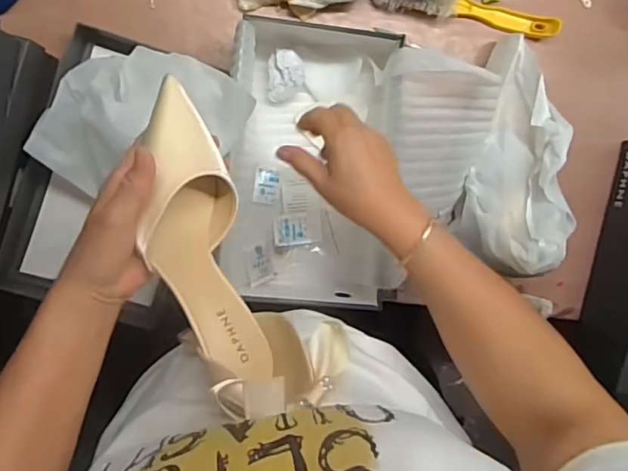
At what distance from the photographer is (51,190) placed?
62.5 centimetres

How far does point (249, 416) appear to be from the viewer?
0.329m

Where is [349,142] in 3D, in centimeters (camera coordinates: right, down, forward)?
(2.9, -8.2, 45.4)

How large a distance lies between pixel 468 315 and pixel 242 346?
17.5 cm

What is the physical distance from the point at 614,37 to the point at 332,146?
472 millimetres

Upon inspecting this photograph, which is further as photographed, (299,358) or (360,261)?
(360,261)

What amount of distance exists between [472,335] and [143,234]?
0.261 metres

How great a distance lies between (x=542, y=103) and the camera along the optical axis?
23.23 inches

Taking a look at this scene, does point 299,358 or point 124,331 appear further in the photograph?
point 124,331

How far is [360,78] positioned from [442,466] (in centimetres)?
44.5

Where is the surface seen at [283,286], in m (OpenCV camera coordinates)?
(-0.037, 0.056, 0.664)

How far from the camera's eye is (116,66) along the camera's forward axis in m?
0.544

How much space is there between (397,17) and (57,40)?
40.5 cm

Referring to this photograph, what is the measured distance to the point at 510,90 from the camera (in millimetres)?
619

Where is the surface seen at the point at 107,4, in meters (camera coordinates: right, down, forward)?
(-0.241, -0.271, 0.595)

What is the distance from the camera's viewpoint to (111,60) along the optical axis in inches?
21.66

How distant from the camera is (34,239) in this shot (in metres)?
0.628

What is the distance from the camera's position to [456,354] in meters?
0.450

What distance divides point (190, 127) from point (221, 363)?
0.574 feet

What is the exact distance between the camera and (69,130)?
556 mm
